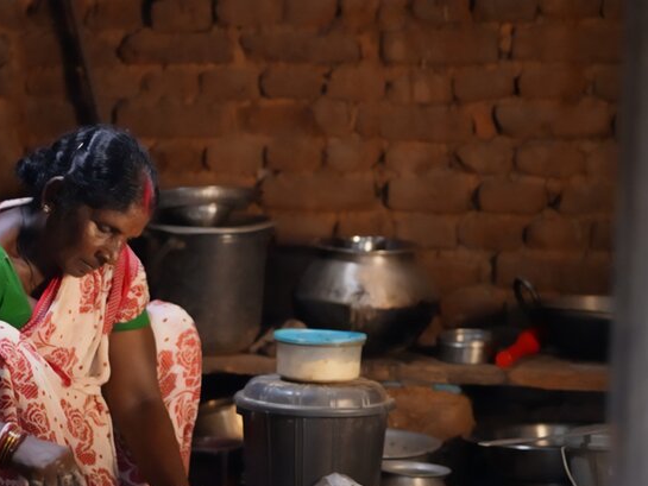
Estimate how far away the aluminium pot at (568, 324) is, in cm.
498.4
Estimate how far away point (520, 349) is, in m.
5.039
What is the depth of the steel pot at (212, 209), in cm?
502.0
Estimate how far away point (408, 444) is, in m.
4.633
